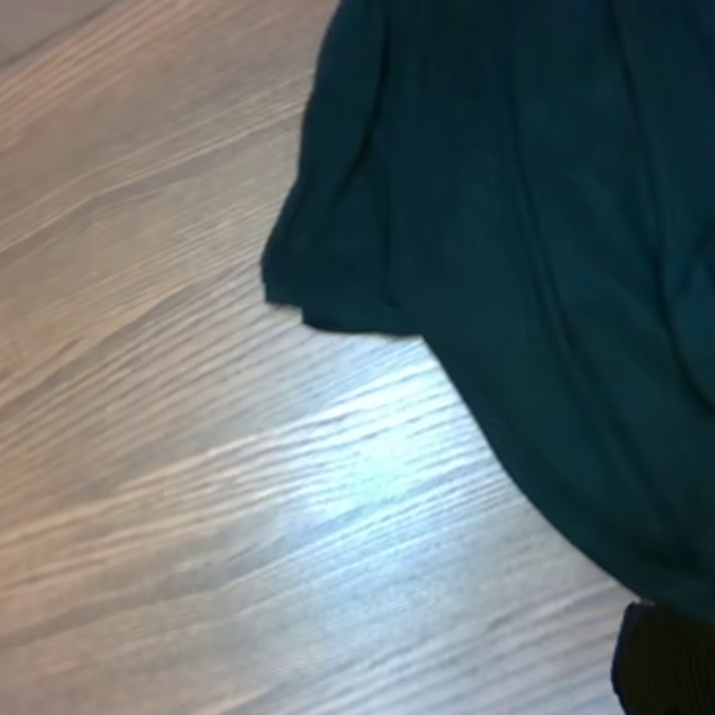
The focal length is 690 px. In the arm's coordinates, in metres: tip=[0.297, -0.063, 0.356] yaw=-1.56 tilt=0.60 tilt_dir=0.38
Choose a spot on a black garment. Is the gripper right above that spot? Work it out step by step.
Black garment: at (637, 192)
Where the gripper would land: (431, 503)
Gap right in the image ≈ 0.130 m
Gap up in the image ≈ 0.192 m
Image right, in the arm's axes = (cos(yaw), sin(yaw)) = (cos(-1.56), sin(-1.56)) = (0.011, -1.000)
Image up, in the arm's axes = (-sin(yaw), cos(yaw)) = (1.000, 0.011)
Move = gap right × image right + gap up × image up = 0.130 × (0.011, -1.000) + 0.192 × (1.000, 0.011) = (0.193, -0.128) m
Goal = tip + move = (0.297, -0.063) + (0.193, -0.128) = (0.490, -0.191) m
Distance to move = √(0.193² + (-0.128)²) = 0.232 m
Lined up (within 0.02 m)? 0.232 ≥ 0.02, so no
